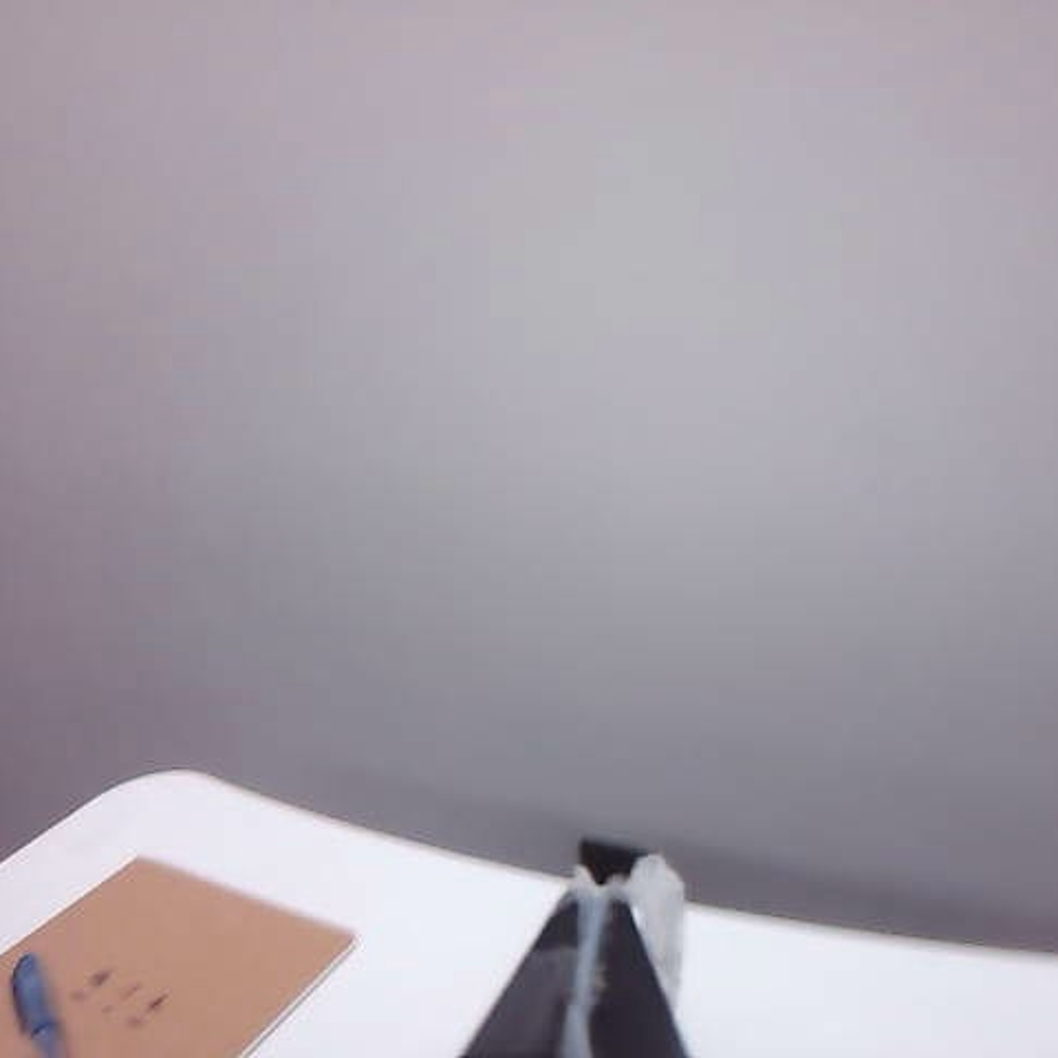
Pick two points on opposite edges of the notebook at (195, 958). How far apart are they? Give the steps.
Actual size ≈ 19.3 cm
Endpoints: (1, 958), (342, 958)
Size in pixels = 342 − 1 = 341 px
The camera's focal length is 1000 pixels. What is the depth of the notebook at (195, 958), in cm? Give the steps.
Distance from the camera = focal length × actual size / size in pixels = 1000 × 19.3 / 341 = 56.6 cm
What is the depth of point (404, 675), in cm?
106.8
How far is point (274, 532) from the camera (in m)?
1.05
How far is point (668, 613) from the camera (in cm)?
90.4
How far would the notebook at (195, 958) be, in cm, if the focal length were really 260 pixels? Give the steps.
Distance from the camera = focal length × actual size / size in pixels = 260 × 19.3 / 341 = 14.7 cm
